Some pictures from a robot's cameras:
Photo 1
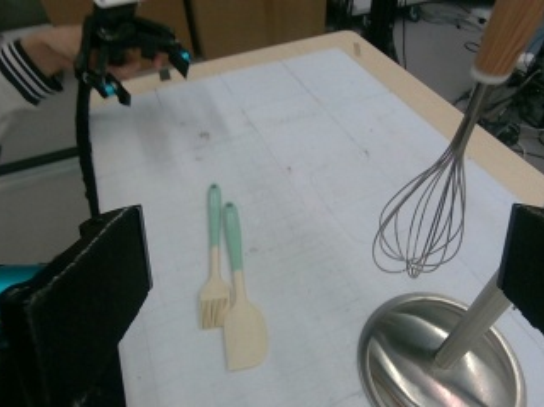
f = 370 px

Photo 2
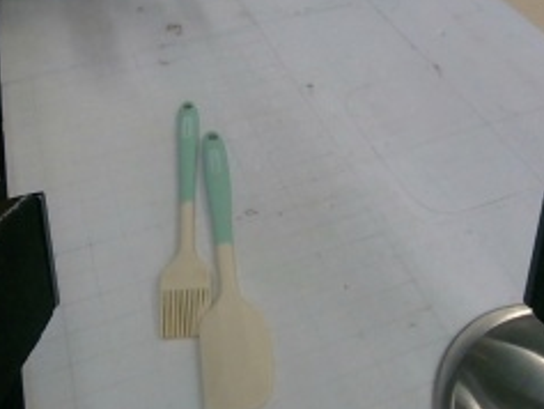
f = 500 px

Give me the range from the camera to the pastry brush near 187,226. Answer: 338 mm
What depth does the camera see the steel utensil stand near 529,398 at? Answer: 280 mm
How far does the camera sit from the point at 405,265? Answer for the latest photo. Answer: 332 mm
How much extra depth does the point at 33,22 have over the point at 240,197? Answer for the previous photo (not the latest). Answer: 1913 mm
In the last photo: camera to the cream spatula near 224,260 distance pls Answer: 326 mm
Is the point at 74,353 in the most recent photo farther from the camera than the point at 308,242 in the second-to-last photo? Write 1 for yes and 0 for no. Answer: 0
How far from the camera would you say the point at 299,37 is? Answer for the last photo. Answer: 480 mm
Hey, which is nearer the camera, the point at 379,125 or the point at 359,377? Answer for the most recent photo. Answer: The point at 359,377
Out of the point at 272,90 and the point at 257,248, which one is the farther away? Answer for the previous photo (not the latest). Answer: The point at 272,90
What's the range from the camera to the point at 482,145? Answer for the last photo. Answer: 399 mm
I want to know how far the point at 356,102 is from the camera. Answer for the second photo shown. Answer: 426 mm
